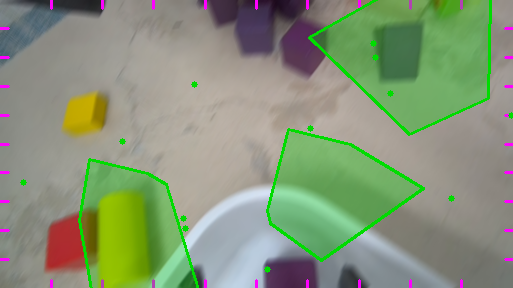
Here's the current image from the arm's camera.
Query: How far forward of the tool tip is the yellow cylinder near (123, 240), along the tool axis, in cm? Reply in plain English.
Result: About 6.1 centimeters.
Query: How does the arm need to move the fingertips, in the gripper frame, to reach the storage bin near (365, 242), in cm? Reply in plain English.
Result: Travel 4.0 centimeters right, 0.1 centimeters up and 2.0 centimeters forward.
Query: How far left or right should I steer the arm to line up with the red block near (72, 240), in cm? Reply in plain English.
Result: Roughly 13.6 centimeters left for the red block near (72, 240).
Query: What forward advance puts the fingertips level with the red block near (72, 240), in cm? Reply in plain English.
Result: That'd be 6.2 centimeters.
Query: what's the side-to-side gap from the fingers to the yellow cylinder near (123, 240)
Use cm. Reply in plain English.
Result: 10.0 centimeters left to line up with the yellow cylinder near (123, 240).
